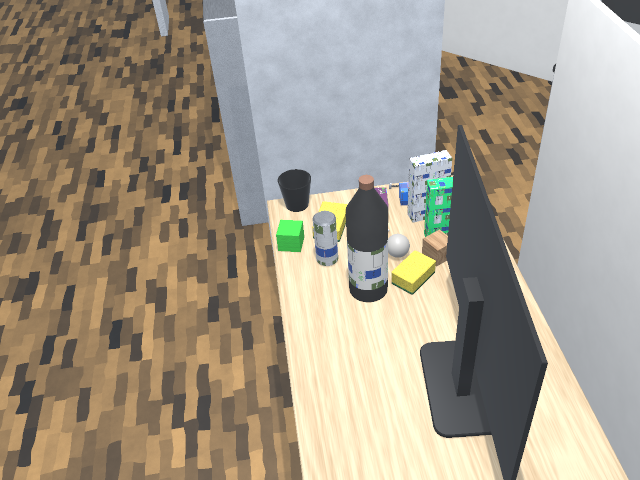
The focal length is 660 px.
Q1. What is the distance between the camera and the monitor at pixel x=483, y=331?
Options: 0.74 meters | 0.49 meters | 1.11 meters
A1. 1.11 meters

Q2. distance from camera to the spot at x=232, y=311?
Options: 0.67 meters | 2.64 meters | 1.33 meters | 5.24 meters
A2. 2.64 meters

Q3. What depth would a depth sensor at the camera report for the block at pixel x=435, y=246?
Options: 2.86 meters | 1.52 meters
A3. 1.52 meters

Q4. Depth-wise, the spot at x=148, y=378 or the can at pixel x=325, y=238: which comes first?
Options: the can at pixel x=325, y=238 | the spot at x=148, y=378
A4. the can at pixel x=325, y=238

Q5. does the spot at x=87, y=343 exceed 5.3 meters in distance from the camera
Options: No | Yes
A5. No

